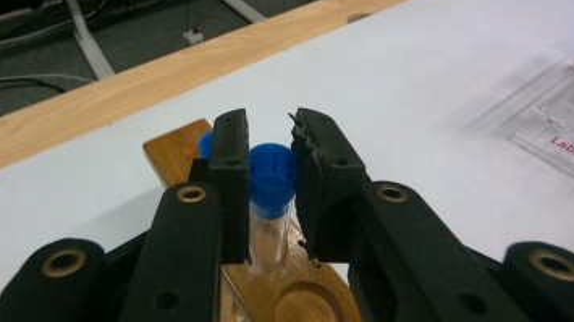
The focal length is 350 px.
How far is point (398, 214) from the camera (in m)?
0.065
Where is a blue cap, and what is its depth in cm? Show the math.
Position in the image: (272, 156)
Edge pixels: (272, 144), (272, 217)
Size in the image = 217 - 144 = 73 px
Actual size ~ 1.9 cm
Depth = focal length * actual size / size in the image = 350 * 1.9 / 73 = 9.1 cm
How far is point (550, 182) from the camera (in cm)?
25.4
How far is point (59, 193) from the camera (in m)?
0.258
